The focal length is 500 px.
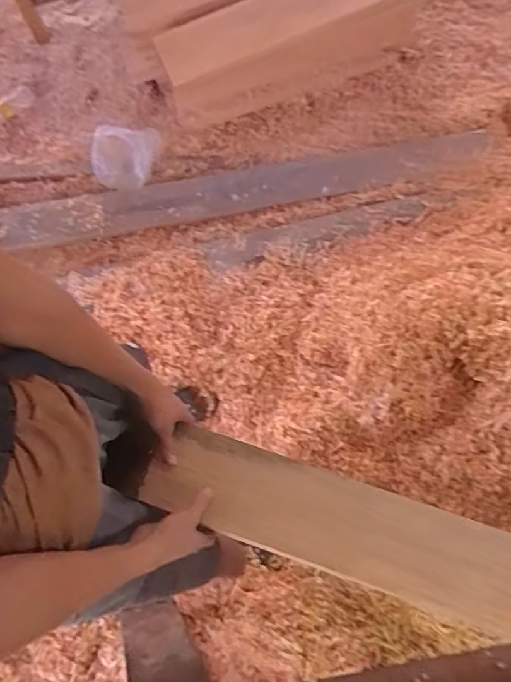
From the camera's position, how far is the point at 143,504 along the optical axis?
726 millimetres

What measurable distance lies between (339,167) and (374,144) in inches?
6.29

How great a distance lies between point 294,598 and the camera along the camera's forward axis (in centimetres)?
121.7

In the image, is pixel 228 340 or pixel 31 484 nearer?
pixel 31 484

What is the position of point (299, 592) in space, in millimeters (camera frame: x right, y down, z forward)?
(106, 610, 1225)

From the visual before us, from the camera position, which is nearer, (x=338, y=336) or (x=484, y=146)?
(x=338, y=336)

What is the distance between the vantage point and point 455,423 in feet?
4.083

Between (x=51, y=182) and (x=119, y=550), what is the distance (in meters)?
1.381

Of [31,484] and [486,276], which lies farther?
[486,276]

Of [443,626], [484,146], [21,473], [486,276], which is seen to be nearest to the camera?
[21,473]

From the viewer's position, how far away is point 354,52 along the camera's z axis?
1.561 metres

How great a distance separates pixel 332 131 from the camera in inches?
65.10

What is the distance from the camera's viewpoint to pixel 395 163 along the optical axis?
1.604 m

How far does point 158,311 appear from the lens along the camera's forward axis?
1.435 meters

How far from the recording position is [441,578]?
709 mm

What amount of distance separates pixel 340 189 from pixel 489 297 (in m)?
0.587

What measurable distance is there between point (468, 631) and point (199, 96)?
5.237 ft

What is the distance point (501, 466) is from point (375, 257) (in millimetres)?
642

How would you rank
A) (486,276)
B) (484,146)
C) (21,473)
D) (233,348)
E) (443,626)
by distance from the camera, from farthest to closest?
(484,146) → (233,348) → (486,276) → (443,626) → (21,473)

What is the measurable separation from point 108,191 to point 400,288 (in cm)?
94.3

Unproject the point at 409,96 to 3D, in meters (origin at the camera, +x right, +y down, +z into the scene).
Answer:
(0.508, -0.803, 1.662)

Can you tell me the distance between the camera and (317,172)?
158.4cm

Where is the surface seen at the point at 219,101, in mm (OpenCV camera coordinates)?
(-112, -752, 1585)
